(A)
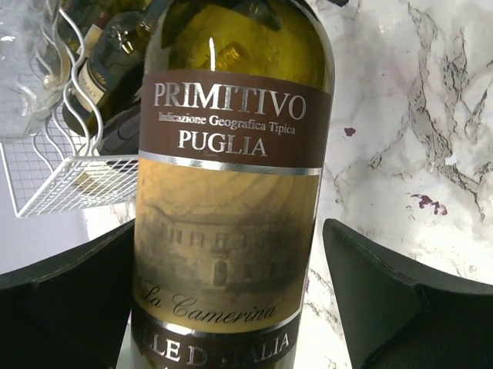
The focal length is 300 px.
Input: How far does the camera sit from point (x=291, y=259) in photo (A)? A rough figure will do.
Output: It's 11 centimeters away.
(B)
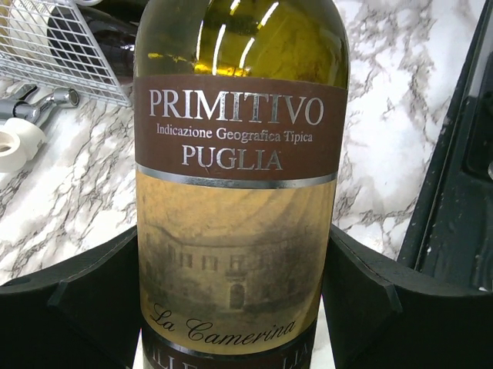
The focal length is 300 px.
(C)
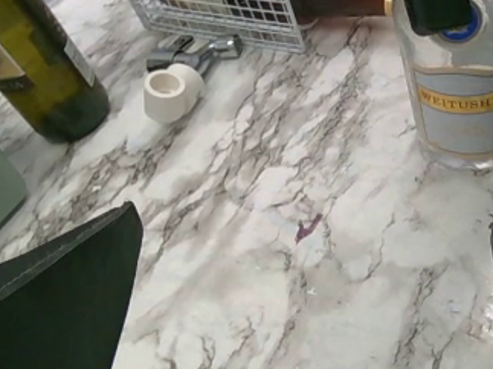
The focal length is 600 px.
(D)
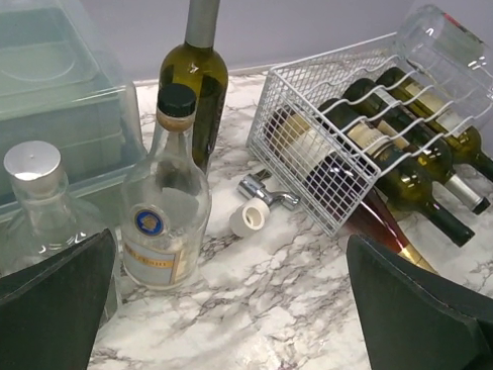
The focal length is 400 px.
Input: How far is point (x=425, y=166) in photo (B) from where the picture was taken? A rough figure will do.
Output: About 31 centimeters.
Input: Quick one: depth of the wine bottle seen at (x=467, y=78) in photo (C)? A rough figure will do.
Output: Its depth is about 34 centimeters.
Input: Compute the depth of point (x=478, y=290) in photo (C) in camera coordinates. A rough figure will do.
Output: It's 36 centimeters away.
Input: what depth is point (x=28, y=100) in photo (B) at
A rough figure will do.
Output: It's about 37 centimeters away.
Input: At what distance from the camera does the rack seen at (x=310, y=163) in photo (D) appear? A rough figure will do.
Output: It's 55 centimeters away.
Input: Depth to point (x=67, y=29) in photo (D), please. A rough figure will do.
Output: Close to 38 centimeters.
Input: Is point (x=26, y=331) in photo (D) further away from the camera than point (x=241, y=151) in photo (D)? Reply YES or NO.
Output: NO.
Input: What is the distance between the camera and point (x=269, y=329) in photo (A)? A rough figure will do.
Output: I'd say 11 centimeters.
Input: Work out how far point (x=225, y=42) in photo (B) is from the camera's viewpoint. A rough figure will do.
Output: It's about 8 centimeters away.
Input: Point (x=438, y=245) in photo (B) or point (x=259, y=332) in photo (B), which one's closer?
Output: Point (x=259, y=332) in photo (B).
